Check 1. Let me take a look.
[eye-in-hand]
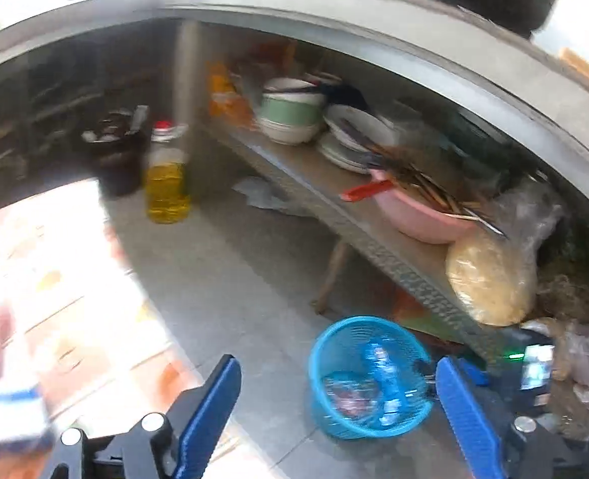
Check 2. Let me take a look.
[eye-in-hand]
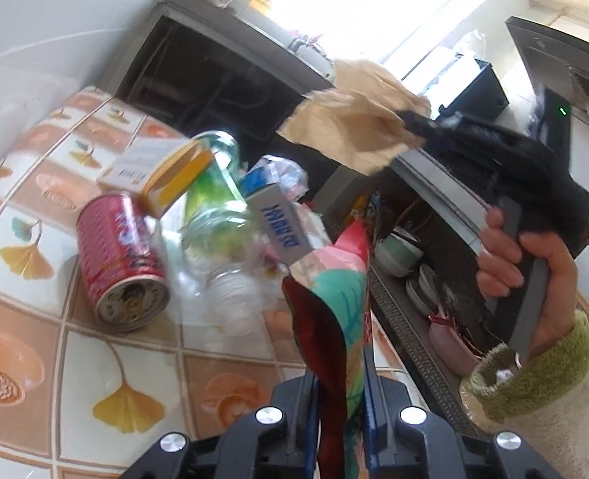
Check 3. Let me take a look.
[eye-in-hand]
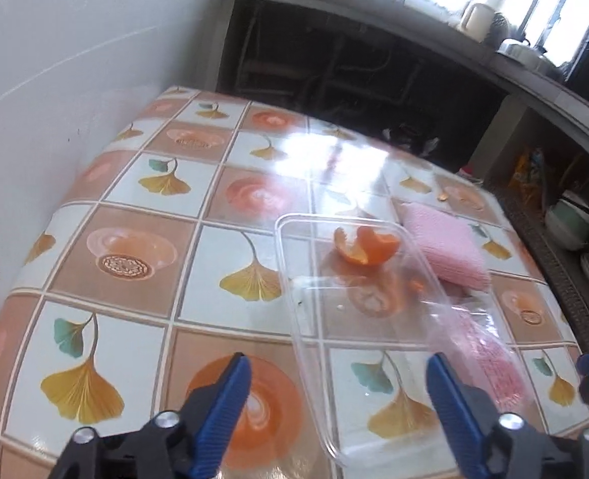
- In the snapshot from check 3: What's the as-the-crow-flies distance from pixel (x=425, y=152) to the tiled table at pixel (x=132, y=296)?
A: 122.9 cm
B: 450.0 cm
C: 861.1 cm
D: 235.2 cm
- A
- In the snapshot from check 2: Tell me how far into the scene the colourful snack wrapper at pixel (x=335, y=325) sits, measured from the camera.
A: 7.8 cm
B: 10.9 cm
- A
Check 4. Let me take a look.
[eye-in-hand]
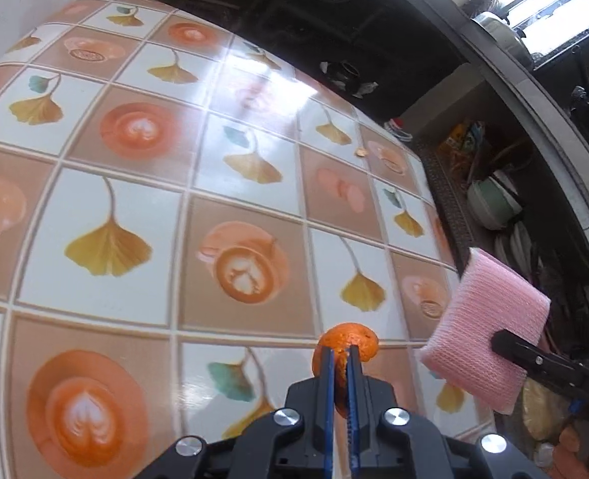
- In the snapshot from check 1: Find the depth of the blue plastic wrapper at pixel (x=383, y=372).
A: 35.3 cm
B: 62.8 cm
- B
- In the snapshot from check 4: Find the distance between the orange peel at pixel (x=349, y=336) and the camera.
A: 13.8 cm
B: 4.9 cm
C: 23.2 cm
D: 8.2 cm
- A
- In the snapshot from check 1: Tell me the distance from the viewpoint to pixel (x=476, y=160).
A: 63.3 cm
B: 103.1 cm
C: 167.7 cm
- A
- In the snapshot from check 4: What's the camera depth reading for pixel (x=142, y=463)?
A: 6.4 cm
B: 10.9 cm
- B
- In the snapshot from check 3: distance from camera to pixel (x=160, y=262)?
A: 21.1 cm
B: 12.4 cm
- A
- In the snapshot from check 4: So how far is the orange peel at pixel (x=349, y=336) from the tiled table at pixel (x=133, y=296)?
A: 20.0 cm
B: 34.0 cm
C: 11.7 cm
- C
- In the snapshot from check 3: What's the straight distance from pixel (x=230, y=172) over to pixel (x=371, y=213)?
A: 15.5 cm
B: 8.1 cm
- A
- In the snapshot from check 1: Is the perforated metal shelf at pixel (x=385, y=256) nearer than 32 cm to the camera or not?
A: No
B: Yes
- A
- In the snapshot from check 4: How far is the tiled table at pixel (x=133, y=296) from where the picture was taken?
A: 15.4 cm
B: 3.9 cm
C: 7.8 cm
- A
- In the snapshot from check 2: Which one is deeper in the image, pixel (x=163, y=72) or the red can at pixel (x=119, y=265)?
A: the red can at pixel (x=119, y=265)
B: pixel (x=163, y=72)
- B
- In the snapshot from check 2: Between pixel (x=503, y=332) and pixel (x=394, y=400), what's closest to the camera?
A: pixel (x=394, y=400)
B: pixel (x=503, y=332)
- A
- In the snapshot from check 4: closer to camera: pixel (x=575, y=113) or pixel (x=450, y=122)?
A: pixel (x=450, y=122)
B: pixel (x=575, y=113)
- B
